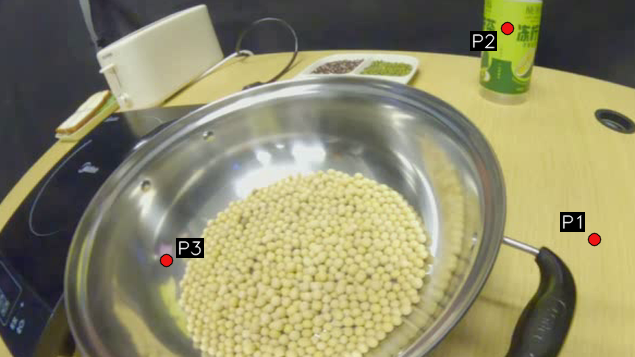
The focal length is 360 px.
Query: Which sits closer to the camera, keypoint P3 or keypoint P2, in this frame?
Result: keypoint P3
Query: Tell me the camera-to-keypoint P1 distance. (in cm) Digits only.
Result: 18.4
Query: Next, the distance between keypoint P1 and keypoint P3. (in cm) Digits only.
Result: 30.6
